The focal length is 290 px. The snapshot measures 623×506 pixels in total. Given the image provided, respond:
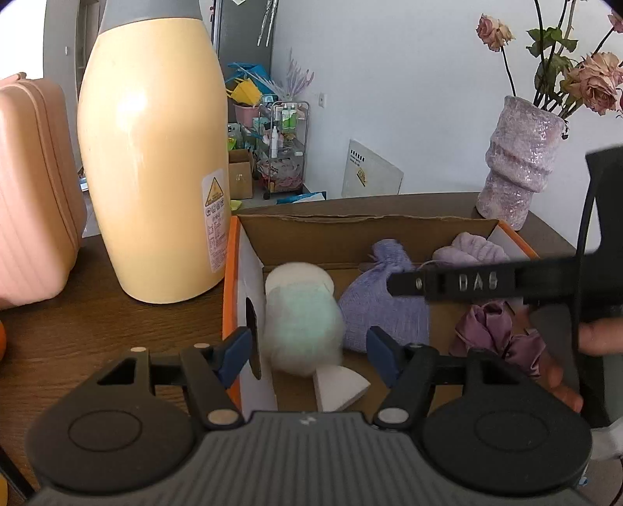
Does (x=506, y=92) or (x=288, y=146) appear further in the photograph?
(x=288, y=146)

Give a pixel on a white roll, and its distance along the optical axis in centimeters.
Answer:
(295,276), 26.1 centimeters

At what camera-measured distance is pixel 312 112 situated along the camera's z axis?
66.24 inches

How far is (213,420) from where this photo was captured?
5.5 cm

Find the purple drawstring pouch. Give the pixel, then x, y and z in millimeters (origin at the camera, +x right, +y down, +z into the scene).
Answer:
(384,311), at (62, 44, 236)

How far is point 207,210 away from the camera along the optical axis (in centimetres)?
23.3

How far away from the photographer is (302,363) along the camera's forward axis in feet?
0.645

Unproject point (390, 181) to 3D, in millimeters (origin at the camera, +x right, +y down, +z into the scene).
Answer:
(327, -319, 1131)

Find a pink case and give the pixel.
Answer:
[35,187]

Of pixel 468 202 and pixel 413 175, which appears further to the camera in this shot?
pixel 413 175

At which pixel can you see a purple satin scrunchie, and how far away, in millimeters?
(495, 331), 207 millimeters

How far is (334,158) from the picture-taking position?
60.57 inches

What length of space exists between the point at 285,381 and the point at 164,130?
20.9 cm

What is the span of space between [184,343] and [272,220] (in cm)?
13.9

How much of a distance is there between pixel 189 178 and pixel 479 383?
0.729ft

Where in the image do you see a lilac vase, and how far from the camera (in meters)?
[518,164], 0.386 meters

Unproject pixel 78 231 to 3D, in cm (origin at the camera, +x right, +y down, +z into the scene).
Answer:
(-26.7, -3.2, 25.6)

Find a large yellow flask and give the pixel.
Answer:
(155, 164)

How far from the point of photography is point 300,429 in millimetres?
54

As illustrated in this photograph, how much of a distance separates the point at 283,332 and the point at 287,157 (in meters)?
1.852

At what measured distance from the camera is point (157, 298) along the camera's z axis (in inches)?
9.92

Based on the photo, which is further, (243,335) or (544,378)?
(544,378)

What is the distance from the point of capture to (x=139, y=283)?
9.59 inches
